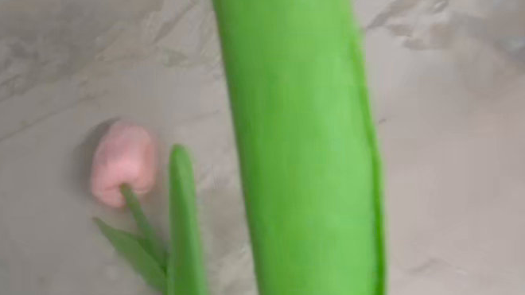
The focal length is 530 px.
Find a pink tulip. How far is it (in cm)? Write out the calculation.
Pixel: (126, 148)
Edge pixels: (118, 207), (132, 123)
Size in the image = sqrt((132 - 118)**2 + (207 - 123)**2) = 85 px
True size ~ 4.4 cm
Depth = focal length * true size / size in the image = 530 * 4.4 / 85 = 27.4 cm
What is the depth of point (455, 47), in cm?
32.1
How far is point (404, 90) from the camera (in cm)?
31.2
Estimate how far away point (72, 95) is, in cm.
32.9
